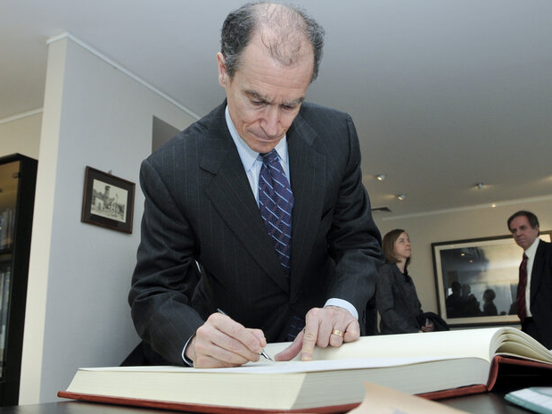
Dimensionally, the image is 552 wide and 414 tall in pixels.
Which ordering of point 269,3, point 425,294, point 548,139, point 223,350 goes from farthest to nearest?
point 425,294 → point 548,139 → point 269,3 → point 223,350

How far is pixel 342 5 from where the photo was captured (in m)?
3.17

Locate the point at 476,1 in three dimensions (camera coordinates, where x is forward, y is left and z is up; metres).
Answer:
(3.16, -1.22, 1.25)

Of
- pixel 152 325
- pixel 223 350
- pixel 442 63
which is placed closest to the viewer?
pixel 223 350

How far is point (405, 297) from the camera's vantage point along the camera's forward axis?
420cm

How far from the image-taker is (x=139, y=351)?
287 cm

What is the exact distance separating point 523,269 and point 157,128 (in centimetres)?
348

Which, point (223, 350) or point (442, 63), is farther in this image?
point (442, 63)

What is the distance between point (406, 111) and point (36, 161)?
10.1ft

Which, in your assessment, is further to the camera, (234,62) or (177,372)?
(234,62)

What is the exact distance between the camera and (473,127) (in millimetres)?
5065

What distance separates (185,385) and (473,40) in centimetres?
368

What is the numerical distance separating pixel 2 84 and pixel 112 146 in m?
1.19

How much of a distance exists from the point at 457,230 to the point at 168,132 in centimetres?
544

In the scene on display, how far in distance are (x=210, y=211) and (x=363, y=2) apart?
2490 millimetres

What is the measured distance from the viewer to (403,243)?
4703 mm

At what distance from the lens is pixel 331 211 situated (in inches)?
46.5

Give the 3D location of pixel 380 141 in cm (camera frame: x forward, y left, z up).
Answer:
(542, -108, 68)

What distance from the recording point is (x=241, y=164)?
1.11 meters

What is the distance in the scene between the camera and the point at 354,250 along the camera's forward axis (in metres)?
1.17

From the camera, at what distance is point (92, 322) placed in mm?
3241

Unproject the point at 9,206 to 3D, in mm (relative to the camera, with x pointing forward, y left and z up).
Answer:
(3249, 1618, 3)

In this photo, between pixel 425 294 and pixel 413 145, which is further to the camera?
pixel 425 294
